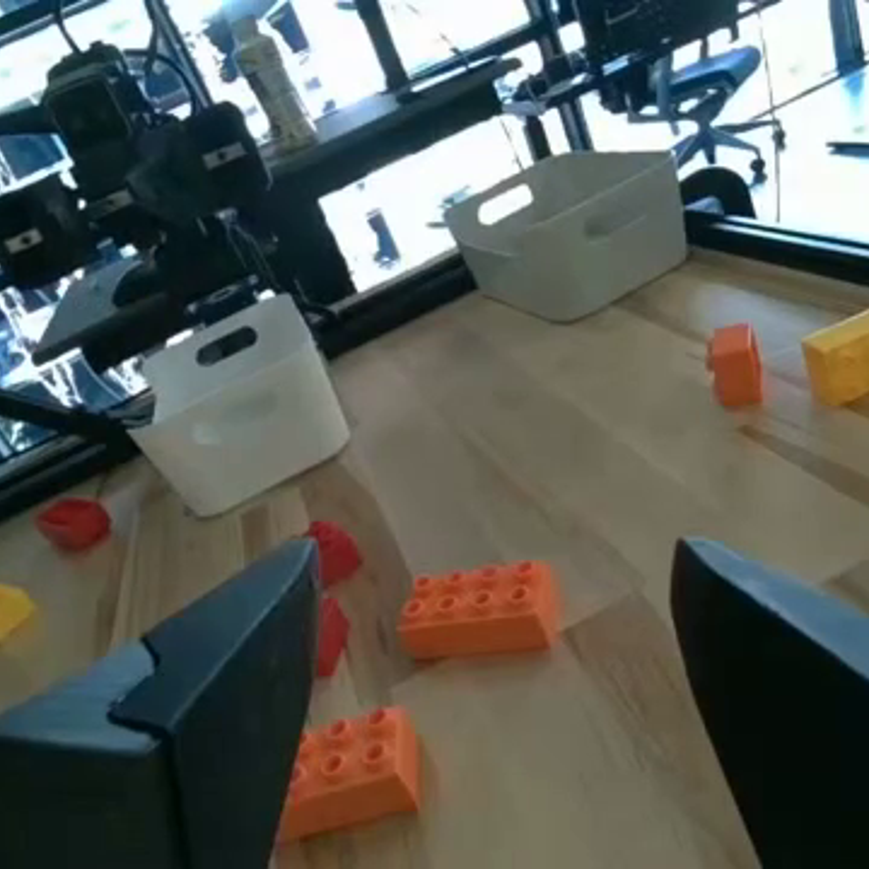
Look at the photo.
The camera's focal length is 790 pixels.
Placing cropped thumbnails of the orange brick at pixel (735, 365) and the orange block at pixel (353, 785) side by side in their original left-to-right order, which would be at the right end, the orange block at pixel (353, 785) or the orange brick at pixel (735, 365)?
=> the orange brick
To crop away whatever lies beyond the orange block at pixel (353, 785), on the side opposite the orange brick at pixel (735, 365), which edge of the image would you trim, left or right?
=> left
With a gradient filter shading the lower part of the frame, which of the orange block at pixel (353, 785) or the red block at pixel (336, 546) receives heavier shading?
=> the orange block
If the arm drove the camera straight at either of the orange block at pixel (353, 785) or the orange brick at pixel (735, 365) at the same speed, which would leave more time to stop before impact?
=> the orange brick
